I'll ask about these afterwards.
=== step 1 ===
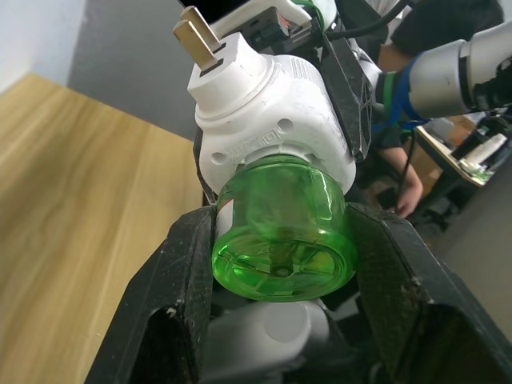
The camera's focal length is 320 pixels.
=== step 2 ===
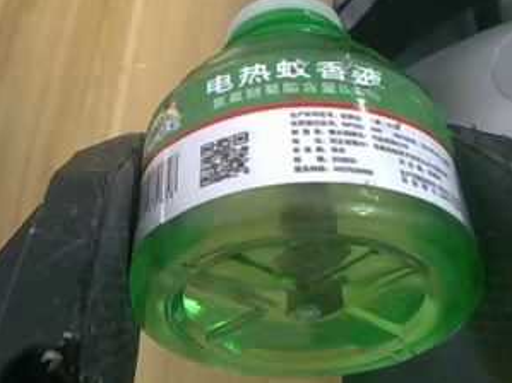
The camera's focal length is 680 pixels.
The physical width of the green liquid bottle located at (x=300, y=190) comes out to 45 millimeters.
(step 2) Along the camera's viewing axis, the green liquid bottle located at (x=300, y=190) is 68 millimeters out.
